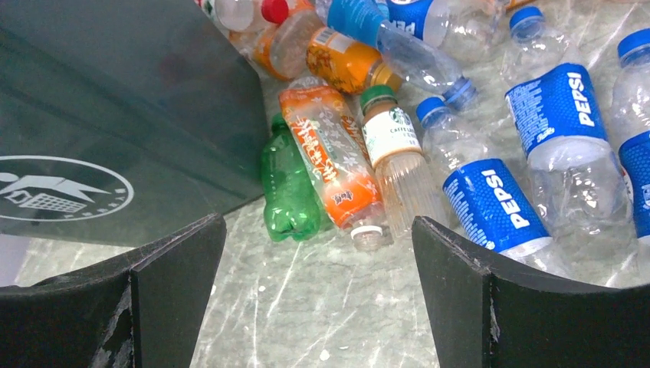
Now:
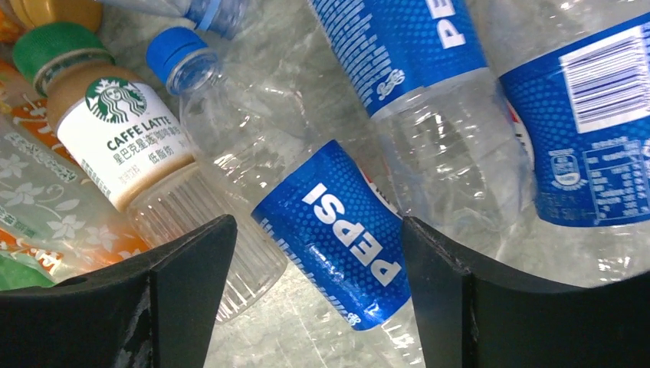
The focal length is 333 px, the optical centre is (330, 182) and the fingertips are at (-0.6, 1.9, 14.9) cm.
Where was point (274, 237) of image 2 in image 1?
[455, 192]
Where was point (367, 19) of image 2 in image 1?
[540, 107]
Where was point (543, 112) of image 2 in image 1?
[638, 163]
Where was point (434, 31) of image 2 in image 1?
[576, 115]
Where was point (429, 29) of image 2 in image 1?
[574, 114]
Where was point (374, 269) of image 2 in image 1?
[512, 217]
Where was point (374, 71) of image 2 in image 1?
[537, 129]
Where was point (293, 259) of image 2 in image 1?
[464, 204]
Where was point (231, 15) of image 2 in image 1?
[464, 99]
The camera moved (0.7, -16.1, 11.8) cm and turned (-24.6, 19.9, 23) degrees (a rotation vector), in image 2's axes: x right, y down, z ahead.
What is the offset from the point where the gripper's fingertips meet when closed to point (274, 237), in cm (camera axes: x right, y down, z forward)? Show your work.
In image 1: (455, 192)
Lens distortion: small
With the camera's turn undone = (455, 192) rotated by (24.6, -19.9, -23) degrees = (306, 18)
Parallax in y = 18 - 237 = -219 px
Pixels from centre = 18 - 182 = -164 px
Depth = (focal length × move down - pixels from centre × move ahead) / parallax = (333 × (-16.1) - (-164) × 11.8) / (-219) = (-5361.3 - (-1935.2)) / (-219) = -3426.1 / (-219) = 15.6 cm
Right of the camera = (x - centre x) × depth / focal length = (274 - 330) × 15.6 / 333 = -2.6 cm
Down from the camera = (y - centre y) × depth / focal length = (237 - 182) × 15.6 / 333 = 2.6 cm
Offset = (right, down, depth) - fingertips = (-2.6, 2.6, 15.6) - (-0.6, 1.9, 14.9) = (-2.0, 0.7, 0.7) cm
Between the fingers? maybe
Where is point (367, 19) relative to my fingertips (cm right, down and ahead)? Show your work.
In image 1: (540, 107)
Lens distortion: small
With the camera's turn undone = (540, 107) rotated by (24.6, -19.9, -23) degrees = (357, -113)
Parallax in y = -113 - 19 = -132 px
Pixels from centre = -113 - 182 = -295 px
Depth = (focal length × move down - pixels from centre × move ahead) / parallax = (333 × (-16.1) - (-295) × 11.8) / (-132) = (-5361.3 - (-3481)) / (-132) = -1880.3 / (-132) = 14.2 cm
Right of the camera = (x - centre x) × depth / focal length = (367 - 330) × 14.2 / 333 = 1.6 cm
Down from the camera = (y - centre y) × depth / focal length = (19 - 182) × 14.2 / 333 = -7.0 cm
Offset = (right, down, depth) - fingertips = (1.6, -7.0, 14.2) - (-0.6, 1.9, 14.9) = (2.2, -8.9, -0.7) cm
Between the fingers? no
